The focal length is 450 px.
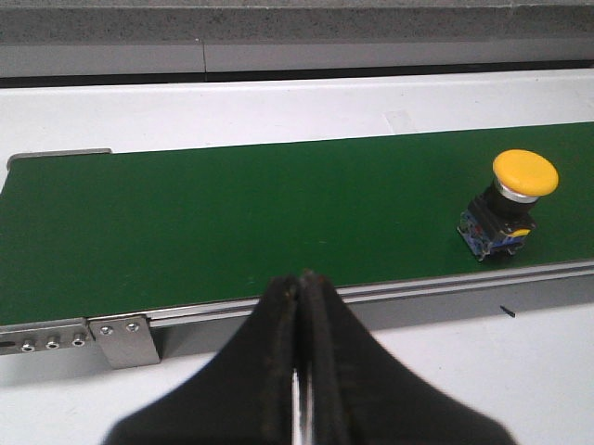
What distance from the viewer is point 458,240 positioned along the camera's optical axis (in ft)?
1.103

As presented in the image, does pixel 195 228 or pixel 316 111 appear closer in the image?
pixel 195 228

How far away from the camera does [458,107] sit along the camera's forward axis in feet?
1.864

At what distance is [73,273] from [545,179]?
0.304m

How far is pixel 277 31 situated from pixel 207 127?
139 mm

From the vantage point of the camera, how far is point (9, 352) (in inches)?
10.97

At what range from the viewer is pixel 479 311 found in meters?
0.376

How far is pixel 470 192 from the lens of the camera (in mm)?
371

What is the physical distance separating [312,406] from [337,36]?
1.721 ft

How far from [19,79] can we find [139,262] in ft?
1.209

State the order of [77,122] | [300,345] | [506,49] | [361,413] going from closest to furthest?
[361,413], [300,345], [77,122], [506,49]

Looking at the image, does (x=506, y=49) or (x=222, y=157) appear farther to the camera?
(x=506, y=49)

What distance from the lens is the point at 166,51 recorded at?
536mm

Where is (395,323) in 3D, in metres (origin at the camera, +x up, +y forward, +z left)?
(-0.097, 0.364, -0.078)

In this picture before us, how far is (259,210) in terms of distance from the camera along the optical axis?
34.4 cm

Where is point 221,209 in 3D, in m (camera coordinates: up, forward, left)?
(-0.006, 0.343, 0.058)

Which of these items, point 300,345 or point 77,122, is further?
point 77,122

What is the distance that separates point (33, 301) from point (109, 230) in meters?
0.065

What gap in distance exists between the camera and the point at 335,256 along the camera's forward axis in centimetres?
31.9

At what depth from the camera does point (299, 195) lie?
35.8 centimetres

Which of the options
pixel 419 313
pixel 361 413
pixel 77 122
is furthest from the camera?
pixel 77 122

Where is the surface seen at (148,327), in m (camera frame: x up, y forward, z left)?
(-0.080, 0.290, 0.095)

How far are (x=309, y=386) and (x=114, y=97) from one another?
0.519 m
